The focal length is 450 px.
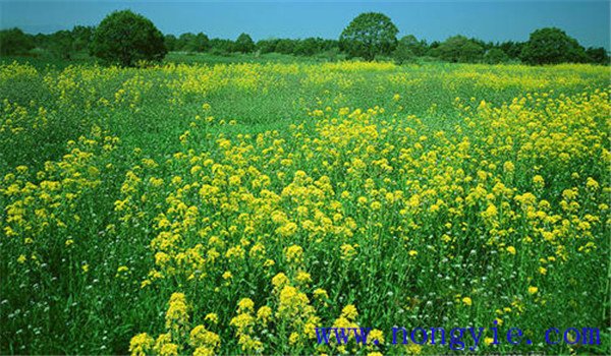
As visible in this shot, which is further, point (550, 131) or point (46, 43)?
point (46, 43)

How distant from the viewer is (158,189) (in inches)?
261

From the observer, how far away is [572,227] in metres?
5.14

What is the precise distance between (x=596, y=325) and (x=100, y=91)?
15.1 metres

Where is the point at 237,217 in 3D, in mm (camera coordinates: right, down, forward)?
(-827, 479, 5551)

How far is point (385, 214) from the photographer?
5.66m

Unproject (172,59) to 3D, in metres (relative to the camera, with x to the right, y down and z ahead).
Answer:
(-9.96, -8.89, 34.06)

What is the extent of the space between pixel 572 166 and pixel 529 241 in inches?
159

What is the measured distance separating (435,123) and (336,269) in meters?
7.40

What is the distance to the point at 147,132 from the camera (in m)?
10.5

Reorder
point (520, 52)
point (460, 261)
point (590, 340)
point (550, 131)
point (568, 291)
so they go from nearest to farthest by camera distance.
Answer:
point (590, 340) < point (568, 291) < point (460, 261) < point (550, 131) < point (520, 52)

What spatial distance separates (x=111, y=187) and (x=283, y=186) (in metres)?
2.56

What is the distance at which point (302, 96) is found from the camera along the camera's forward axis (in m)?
15.1

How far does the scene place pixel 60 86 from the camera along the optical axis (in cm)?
1477

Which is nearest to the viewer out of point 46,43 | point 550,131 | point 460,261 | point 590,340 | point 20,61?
point 590,340

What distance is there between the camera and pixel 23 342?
3738mm

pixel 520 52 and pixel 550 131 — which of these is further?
pixel 520 52

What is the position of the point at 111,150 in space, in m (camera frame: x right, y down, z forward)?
(-3.50, -0.51, 8.21)

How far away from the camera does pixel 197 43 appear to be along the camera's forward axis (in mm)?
43938

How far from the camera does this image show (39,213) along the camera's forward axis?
4930 mm

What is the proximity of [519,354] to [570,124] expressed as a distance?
792 centimetres

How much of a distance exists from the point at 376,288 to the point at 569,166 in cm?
541

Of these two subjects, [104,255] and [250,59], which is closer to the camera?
[104,255]
